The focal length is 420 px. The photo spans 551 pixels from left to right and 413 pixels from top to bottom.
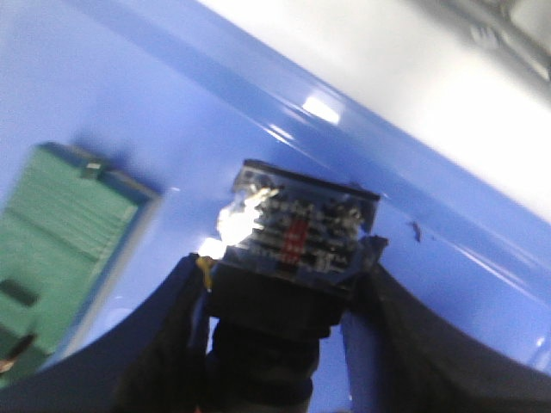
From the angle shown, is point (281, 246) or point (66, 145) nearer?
point (281, 246)

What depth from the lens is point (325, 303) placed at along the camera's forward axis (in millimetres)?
106

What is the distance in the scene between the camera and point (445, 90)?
0.178 m

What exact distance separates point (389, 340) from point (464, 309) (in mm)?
120

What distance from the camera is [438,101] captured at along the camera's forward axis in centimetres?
17.8

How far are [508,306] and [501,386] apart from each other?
0.139 m

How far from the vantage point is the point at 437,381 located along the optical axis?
6.4 centimetres

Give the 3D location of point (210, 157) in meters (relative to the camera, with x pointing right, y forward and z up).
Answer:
(-0.028, 0.180, 0.013)

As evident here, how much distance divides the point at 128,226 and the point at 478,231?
0.129 metres

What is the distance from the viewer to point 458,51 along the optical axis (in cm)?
17.6

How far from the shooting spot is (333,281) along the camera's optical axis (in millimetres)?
105

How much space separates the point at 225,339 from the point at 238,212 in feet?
0.107

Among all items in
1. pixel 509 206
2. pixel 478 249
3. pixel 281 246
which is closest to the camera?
pixel 281 246

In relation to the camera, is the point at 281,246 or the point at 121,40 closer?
the point at 281,246

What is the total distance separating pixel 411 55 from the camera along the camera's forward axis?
6.96 inches

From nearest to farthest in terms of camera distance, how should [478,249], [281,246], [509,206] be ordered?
[281,246]
[509,206]
[478,249]

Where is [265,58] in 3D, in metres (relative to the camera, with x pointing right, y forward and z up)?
(-0.004, 0.148, 0.045)

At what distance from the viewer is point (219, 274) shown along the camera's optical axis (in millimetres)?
108

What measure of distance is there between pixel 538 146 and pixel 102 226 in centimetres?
17.8

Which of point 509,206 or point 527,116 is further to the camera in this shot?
point 527,116

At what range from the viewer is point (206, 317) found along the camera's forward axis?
11.0cm

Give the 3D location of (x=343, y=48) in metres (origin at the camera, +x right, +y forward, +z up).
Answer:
(0.028, 0.178, 0.058)

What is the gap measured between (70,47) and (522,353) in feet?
0.764
